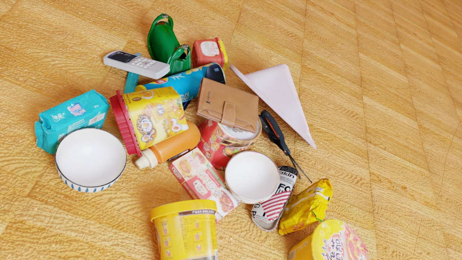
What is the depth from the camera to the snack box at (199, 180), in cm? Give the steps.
Edges: (181, 156), (227, 214)
Real size across the line of sight ≈ 15.5 cm
Apparent size = √((227 - 181)² + (214 - 156)²) = 74 px
Focal length ≈ 330 px
Depth = focal length × real size / apparent size = 330 × 15.5 / 74 = 69.1 cm
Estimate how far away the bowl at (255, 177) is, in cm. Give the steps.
Edges: (224, 177), (280, 177)
Real size across the line of sight ≈ 11.6 cm
Apparent size = 280 - 224 = 56 px
Depth = focal length × real size / apparent size = 330 × 11.6 / 56 = 68.4 cm
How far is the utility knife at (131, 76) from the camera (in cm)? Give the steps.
Edges: (138, 52), (129, 93)
Real size across the line of sight ≈ 9.8 cm
Apparent size = √((138 - 129)² + (93 - 52)²) = 42 px
Depth = focal length × real size / apparent size = 330 × 9.8 / 42 = 77.0 cm
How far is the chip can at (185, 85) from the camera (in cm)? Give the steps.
Edges: (135, 91), (219, 65)
Real size across the line of sight ≈ 20.7 cm
Apparent size = √((219 - 135)² + (91 - 65)²) = 88 px
Depth = focal length × real size / apparent size = 330 × 20.7 / 88 = 77.6 cm
